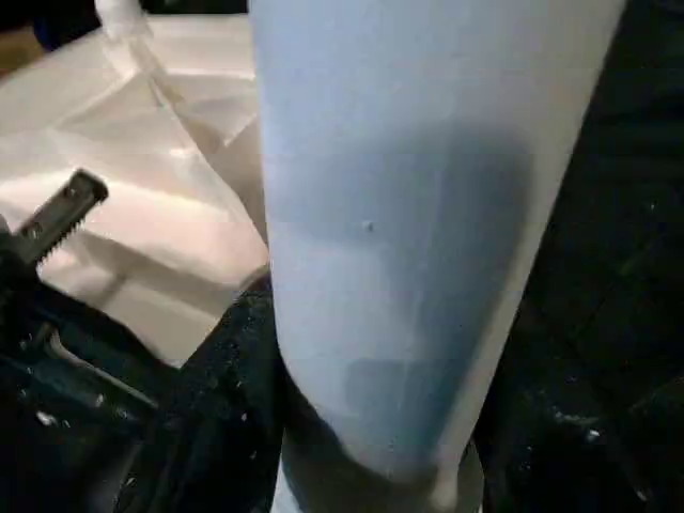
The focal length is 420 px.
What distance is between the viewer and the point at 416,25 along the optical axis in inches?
1.50

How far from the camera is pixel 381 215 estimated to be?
4.8 centimetres

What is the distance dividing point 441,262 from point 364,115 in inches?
0.76

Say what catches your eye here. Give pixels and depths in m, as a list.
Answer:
- leg [397, 215]: 0.048 m

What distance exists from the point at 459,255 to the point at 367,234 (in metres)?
0.011

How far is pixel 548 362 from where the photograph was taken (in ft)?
0.216

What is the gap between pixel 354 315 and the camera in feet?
0.182

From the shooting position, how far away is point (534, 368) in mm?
66

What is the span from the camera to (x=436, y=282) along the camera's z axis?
0.052m

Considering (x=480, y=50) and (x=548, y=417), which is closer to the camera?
(x=480, y=50)

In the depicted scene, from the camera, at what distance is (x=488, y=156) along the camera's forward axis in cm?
4.4

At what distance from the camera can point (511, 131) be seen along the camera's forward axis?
0.043 meters

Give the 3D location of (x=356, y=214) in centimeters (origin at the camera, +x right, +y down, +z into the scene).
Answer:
(0.2, -0.5, 4.9)

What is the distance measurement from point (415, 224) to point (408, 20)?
0.020 metres

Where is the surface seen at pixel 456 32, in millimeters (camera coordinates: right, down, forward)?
(10, -21, 38)
